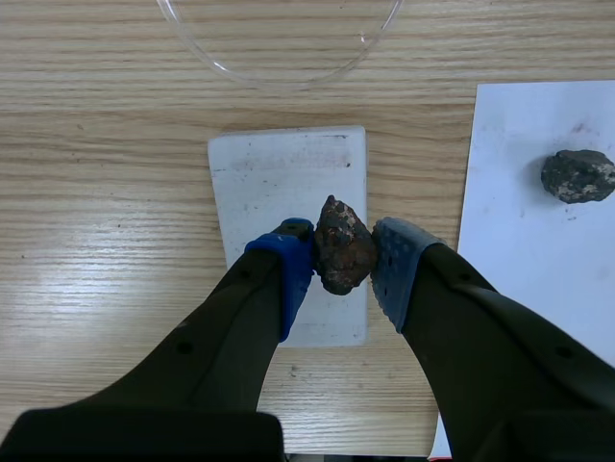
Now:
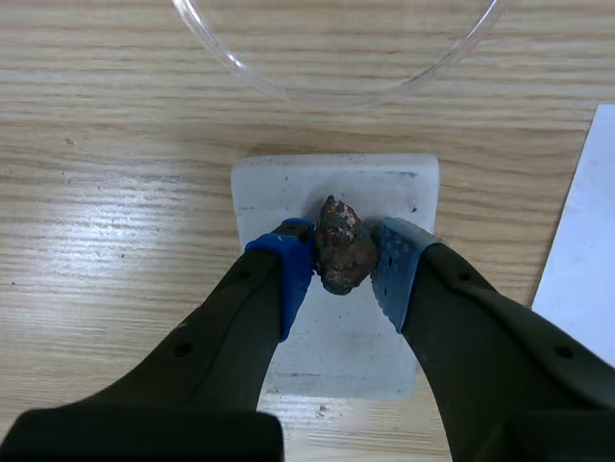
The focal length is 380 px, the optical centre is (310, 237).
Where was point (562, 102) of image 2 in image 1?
[452, 83]
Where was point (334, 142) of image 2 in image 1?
[287, 120]
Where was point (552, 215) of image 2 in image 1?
[460, 173]
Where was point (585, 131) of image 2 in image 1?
[472, 104]
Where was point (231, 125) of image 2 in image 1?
[207, 109]
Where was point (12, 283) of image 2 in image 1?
[22, 257]
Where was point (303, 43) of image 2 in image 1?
[259, 45]
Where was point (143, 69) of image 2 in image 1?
[140, 68]
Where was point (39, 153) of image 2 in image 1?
[55, 138]
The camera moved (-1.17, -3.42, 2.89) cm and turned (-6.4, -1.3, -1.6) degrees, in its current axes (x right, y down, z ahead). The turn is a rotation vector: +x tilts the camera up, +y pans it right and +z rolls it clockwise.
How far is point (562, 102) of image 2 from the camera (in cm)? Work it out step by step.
Same point in image 1: (452, 83)
Lens distortion: small
With the camera's turn undone = (452, 83) rotated by (6.4, 1.3, 1.6) degrees = (475, 34)
Disparity in x = 475 - 562 = -87 px
Pixels from centre = 475 - 310 = 165 px
Depth = (focal length × move right - pixels from centre × move ahead) / disparity = (380 × (-1.17) - 165 × 2.89) / (-87) = (-444.6 - 476.85) / (-87) = -921.45 / (-87) = 10.6 cm
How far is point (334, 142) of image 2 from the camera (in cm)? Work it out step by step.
Same point in image 1: (287, 120)
Lens distortion: small
With the camera's turn undone = (287, 120) rotated by (6.4, 1.3, 1.6) degrees = (299, 71)
Disparity in y = 71 - 142 = -71 px
Pixels from centre = 71 - 237 = -166 px
Depth = (focal length × move down - pixels from centre × move ahead) / disparity = (380 × (-3.42) - (-166) × 2.89) / (-71) = (-1299.6 - (-479.74)) / (-71) = -819.86 / (-71) = 11.5 cm
